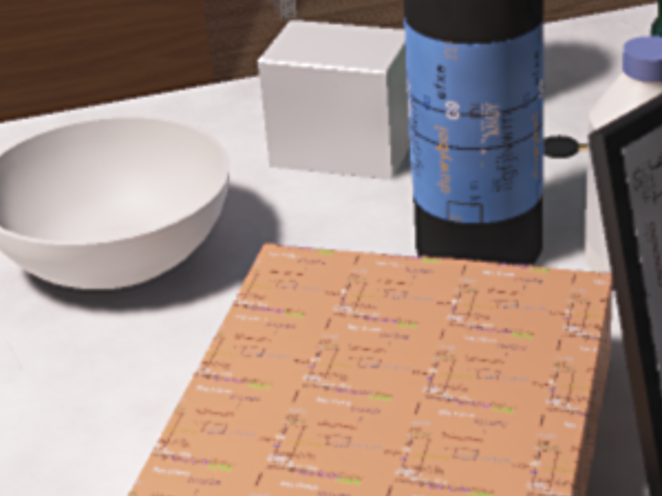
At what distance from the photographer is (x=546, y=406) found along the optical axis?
0.68 metres

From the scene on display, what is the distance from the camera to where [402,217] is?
93.0 centimetres

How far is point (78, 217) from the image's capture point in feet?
3.08

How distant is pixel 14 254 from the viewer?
84.9 cm

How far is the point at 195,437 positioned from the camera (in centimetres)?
68.5

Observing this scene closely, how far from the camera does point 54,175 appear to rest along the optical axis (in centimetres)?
94.1

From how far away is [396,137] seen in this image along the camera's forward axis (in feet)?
3.17

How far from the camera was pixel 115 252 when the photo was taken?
0.83 metres

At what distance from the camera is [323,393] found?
2.309 feet
